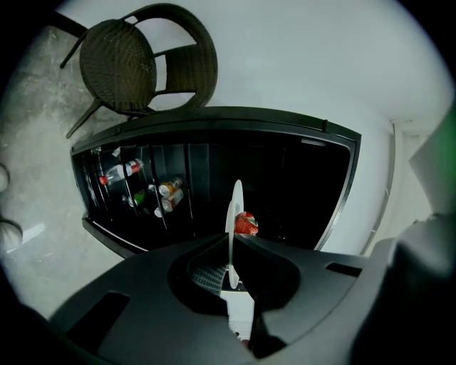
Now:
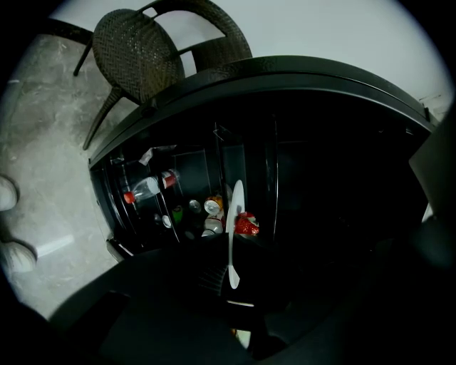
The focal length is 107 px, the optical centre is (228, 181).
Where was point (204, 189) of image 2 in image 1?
[161, 177]
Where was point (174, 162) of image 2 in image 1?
[141, 152]
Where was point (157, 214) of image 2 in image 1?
[124, 196]
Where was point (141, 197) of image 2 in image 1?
[112, 180]
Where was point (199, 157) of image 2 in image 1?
[159, 150]
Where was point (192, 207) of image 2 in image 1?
[151, 190]
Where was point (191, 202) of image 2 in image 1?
[150, 186]
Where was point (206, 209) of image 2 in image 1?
[160, 192]
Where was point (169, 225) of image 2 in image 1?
[132, 204]
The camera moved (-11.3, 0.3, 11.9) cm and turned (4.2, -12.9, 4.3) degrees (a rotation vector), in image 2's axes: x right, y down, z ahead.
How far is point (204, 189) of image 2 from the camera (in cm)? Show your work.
In image 1: (161, 177)
Lens distortion: too large to triangulate
Depth by eye ≈ 41.2 cm
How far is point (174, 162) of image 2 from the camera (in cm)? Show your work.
In image 1: (141, 152)
Lens distortion: too large to triangulate
Depth by eye ≈ 42.7 cm
